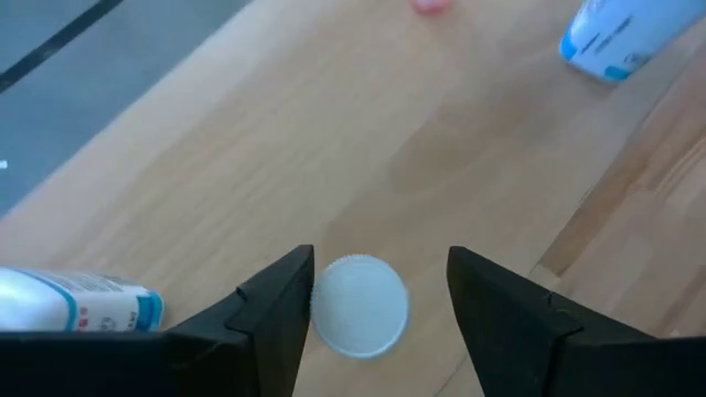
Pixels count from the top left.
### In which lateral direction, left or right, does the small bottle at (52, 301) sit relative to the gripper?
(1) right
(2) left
2

